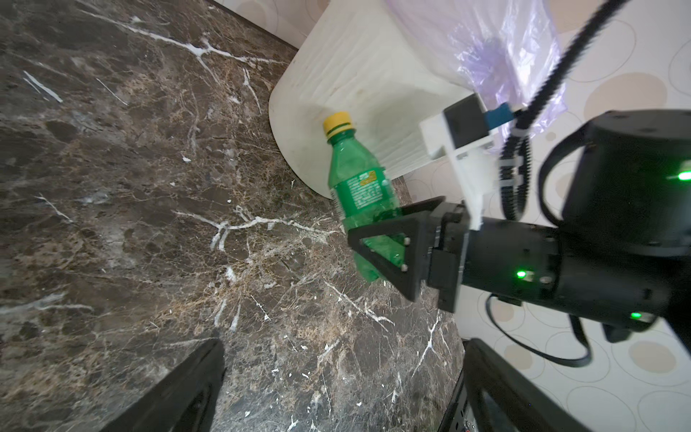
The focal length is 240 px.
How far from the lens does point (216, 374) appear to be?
0.090 metres

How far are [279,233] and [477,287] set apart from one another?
225mm

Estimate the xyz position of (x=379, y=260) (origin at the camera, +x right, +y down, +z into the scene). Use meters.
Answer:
(0.032, 0.037, 0.213)

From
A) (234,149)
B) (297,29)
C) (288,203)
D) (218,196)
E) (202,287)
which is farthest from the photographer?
(297,29)

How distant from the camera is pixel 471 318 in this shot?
66.5cm

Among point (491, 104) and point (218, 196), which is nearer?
point (491, 104)

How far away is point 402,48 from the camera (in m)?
0.219

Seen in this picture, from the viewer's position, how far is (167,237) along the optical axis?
0.220m

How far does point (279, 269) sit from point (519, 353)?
2.167 ft

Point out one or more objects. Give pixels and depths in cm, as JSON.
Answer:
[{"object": "green bottle", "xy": [355, 187], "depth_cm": 22.9}, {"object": "bin", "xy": [355, 67], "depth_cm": 25.1}]

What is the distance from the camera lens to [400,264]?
217mm

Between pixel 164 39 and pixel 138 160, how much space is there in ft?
0.508

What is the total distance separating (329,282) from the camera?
345mm

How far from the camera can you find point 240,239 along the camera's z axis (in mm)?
269

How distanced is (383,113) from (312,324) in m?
0.248

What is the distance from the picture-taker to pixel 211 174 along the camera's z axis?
0.882 ft

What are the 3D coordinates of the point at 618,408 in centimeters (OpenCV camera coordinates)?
(57.8, 37.6, 50.4)

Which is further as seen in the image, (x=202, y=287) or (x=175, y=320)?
(x=202, y=287)
